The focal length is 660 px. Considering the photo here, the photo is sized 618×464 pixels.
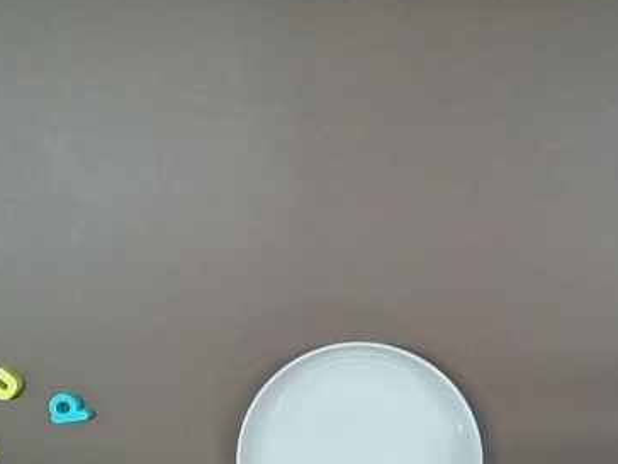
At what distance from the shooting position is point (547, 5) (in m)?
0.520

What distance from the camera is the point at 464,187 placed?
525 mm

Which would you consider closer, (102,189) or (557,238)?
(557,238)

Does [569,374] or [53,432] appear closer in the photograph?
[569,374]

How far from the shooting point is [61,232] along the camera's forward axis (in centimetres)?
56.5

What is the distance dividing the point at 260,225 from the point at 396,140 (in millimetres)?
129

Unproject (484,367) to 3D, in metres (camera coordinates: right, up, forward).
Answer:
(0.144, -0.111, 0.520)

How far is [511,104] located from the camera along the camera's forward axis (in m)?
0.522

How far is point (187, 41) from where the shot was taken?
55.4 cm

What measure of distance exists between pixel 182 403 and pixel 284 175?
0.207 meters

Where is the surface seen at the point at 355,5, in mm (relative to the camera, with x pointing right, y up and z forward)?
(38, 177, 538)

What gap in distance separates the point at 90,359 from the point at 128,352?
3.3 centimetres

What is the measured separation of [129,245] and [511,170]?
0.316 m

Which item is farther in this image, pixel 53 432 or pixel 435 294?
pixel 53 432

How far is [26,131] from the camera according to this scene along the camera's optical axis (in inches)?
22.43

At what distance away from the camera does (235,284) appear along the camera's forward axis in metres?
0.547

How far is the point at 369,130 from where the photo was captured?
21.07 inches

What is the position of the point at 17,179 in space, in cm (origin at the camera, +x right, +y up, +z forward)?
(-23.7, 4.1, 57.0)

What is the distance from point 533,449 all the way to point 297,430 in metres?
0.197

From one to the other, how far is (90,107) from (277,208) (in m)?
0.171

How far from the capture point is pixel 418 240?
52.9cm
